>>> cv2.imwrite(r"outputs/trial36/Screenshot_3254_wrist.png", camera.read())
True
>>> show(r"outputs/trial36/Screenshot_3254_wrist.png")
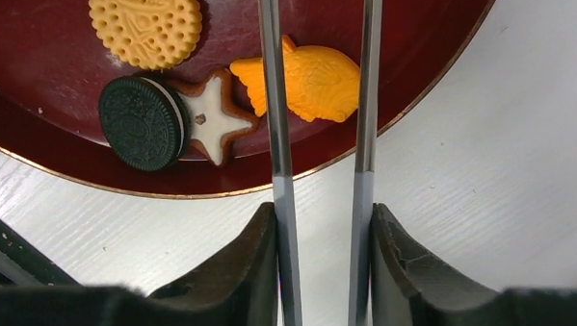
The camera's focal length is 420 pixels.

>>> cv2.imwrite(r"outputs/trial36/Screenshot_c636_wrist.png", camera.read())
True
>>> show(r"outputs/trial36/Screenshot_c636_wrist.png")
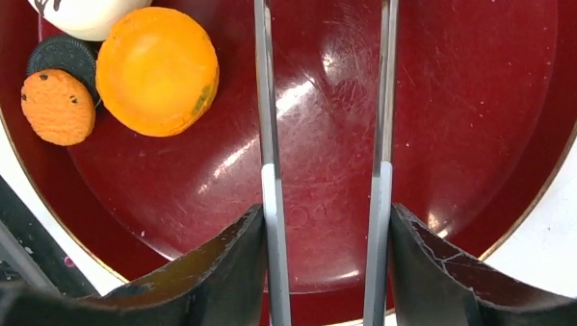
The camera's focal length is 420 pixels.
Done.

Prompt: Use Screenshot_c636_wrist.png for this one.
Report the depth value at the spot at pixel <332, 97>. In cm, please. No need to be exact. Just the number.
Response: 22

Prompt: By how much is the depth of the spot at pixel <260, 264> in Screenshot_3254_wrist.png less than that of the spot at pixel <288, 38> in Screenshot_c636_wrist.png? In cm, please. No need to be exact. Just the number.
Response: 13

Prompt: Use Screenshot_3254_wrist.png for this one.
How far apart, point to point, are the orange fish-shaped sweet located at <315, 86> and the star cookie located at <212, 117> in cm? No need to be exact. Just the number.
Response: 5

